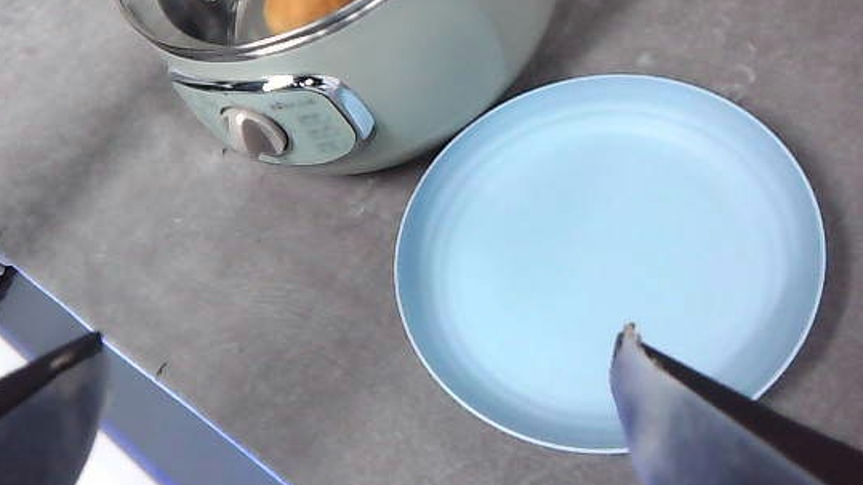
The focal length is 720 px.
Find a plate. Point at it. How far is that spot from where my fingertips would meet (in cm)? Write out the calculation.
Where the fingertips would meet: pixel (362, 351), depth ~ 13.4 cm
Plate: pixel (607, 253), depth ~ 36.9 cm
Ahead = object depth - fingertip depth = 36.9 - 13.4 = 23.5 cm
Right of the fingertips ~ 12.5 cm
Down from the fingertips ~ -0.5 cm
Straight-line distance = sqrt(ahead**2 + right**2 + down**2) = sqrt(23.5**2 + 12.5**2 + (-0.5)**2) = 26.6 cm
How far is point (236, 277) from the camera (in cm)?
46.5
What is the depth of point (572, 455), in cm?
33.7
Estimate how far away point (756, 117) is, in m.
0.376
